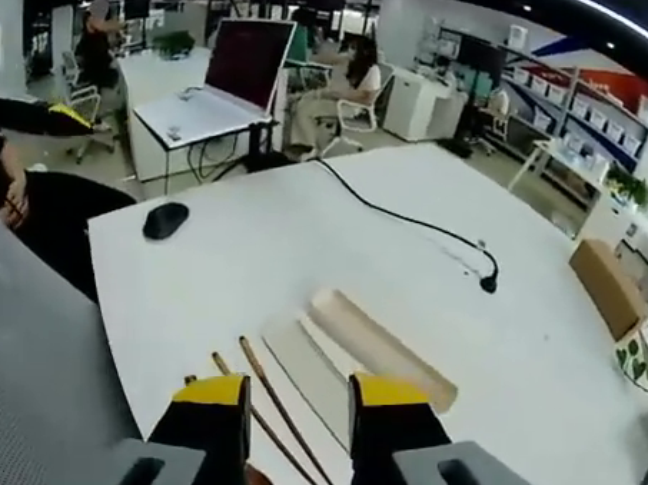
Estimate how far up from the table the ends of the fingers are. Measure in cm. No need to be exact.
22 centimeters
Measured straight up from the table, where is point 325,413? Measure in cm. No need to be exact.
0 centimeters
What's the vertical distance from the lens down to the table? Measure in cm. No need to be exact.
34 centimeters
